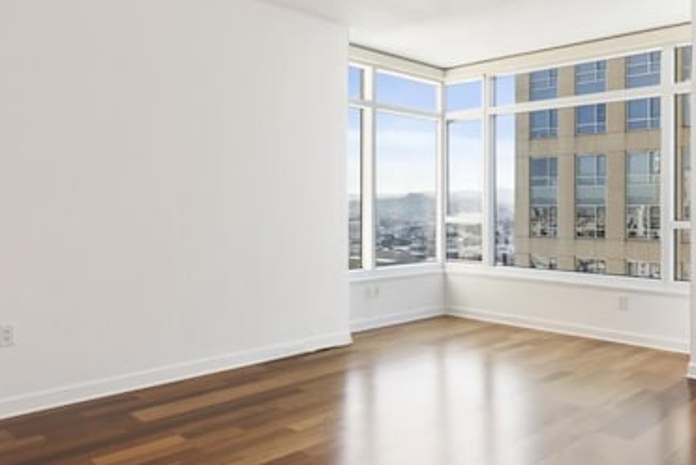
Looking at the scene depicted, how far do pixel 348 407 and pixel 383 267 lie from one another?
106 inches

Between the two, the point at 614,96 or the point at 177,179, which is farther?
the point at 614,96

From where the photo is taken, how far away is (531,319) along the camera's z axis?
20.3 ft

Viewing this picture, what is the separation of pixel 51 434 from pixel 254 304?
5.62ft

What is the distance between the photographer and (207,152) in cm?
460

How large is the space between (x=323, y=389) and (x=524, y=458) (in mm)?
1547

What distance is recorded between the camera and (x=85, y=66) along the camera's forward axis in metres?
3.97

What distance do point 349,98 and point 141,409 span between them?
3339 millimetres

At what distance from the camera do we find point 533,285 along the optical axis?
6181 mm

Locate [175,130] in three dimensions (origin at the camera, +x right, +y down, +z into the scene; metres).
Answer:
(-1.15, -0.69, 4.42)

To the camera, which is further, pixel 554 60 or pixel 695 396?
pixel 554 60

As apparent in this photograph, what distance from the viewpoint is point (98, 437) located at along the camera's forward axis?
3460mm

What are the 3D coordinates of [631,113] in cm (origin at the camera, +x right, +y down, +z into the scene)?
(250, -105, 552)

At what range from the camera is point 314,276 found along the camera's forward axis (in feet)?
17.5

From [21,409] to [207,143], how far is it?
6.49 feet

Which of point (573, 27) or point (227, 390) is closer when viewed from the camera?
point (227, 390)

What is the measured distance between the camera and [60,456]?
127 inches

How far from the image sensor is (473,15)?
4989 mm

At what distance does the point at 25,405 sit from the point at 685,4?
511 centimetres

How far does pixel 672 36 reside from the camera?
5.13 meters

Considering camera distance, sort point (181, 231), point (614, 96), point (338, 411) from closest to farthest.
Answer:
point (338, 411) < point (181, 231) < point (614, 96)

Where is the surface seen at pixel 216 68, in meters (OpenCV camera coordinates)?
(-0.92, -1.16, 4.60)

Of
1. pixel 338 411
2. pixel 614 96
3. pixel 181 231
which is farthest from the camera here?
pixel 614 96
